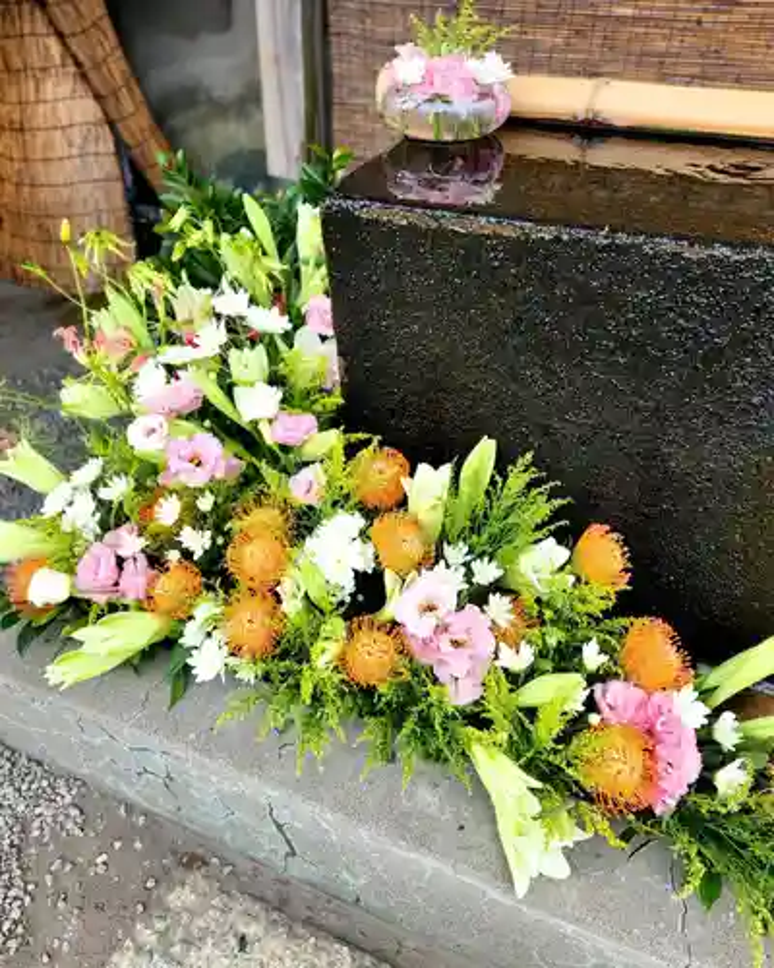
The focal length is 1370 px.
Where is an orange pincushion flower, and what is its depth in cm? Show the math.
Position in the image: (616, 767)
Endpoints: (595, 726), (643, 808)
Span in the image = sqrt((643 - 595)**2 + (808 - 726)**2) = 95 px
Real span ~ 9.3 cm
Depth = focal length * real span / span in the image = 1370 * 9.3 / 95 = 134.1 cm
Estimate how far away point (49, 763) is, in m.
1.748
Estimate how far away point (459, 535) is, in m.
1.499
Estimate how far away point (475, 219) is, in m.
1.415
